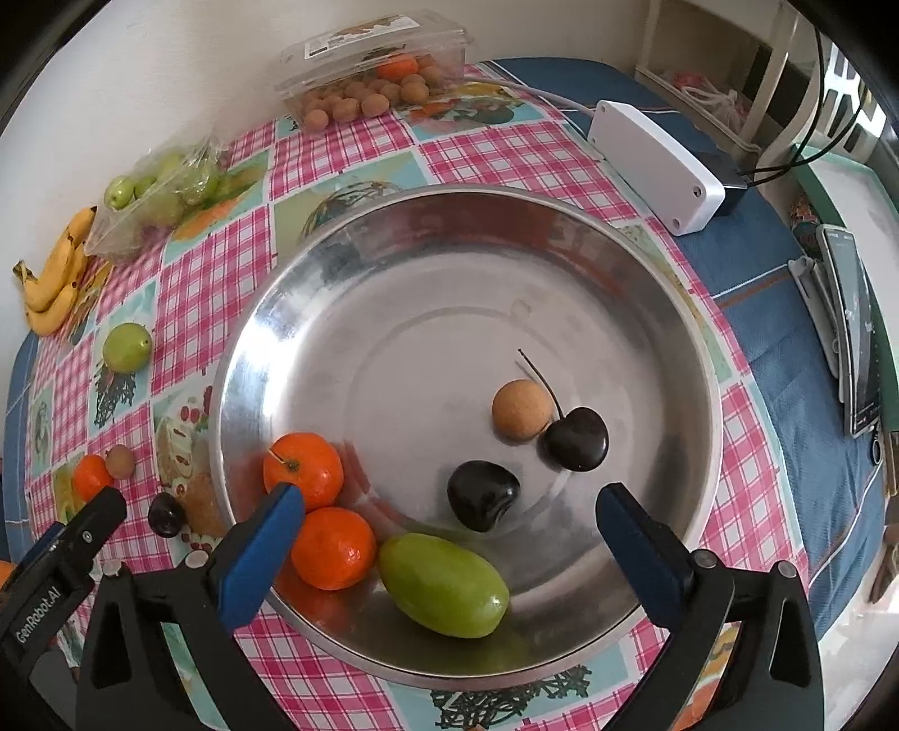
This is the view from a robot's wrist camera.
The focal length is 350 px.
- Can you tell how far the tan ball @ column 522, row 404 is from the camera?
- 13.9 cm.
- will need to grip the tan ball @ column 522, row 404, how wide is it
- 2.5 cm.
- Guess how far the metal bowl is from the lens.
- 17.6 cm.
